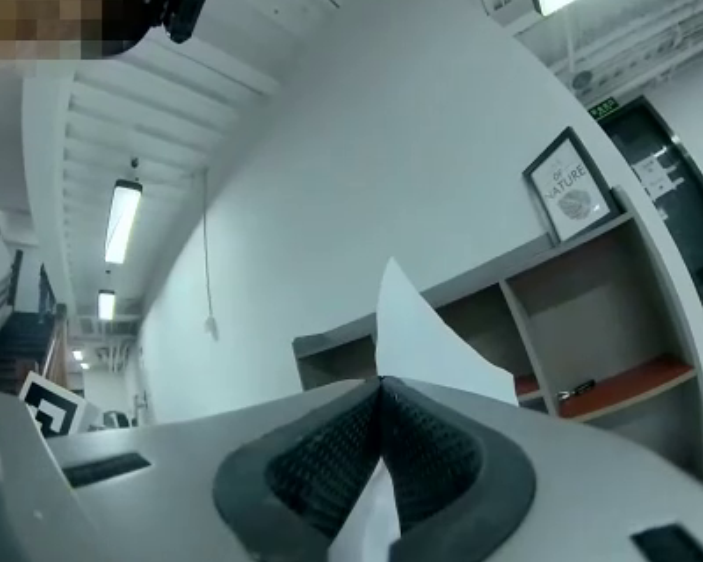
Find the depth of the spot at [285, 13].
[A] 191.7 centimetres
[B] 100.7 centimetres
B
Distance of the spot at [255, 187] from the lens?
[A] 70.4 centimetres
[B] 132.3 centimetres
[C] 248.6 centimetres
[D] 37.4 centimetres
B
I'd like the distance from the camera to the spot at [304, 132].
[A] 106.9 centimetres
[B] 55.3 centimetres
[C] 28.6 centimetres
A
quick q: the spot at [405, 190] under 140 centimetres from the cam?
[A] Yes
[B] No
A
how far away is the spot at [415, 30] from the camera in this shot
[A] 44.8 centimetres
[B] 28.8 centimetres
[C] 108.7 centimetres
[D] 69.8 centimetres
D
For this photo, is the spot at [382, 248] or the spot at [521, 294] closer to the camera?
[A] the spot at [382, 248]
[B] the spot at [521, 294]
B
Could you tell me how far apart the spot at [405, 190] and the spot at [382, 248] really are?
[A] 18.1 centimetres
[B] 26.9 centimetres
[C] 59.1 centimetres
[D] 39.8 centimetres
A
